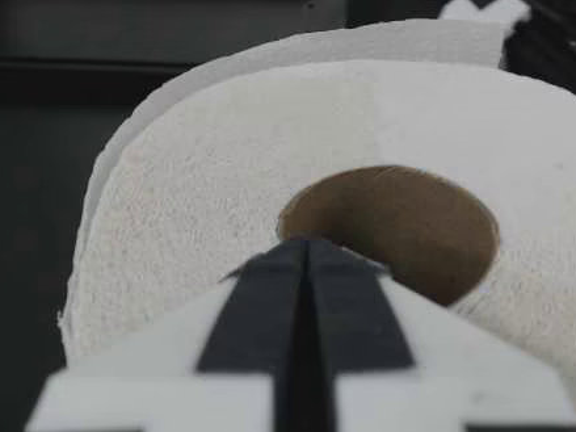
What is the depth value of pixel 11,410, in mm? Close to 432 mm.
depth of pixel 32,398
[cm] Approximately 43.6 cm.
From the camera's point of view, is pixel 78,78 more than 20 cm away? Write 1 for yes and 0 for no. 1
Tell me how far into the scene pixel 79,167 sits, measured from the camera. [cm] About 55.1 cm.
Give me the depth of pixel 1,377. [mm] It's 445 mm away.
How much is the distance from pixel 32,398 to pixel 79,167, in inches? Roughly 6.7 in in a straight line.
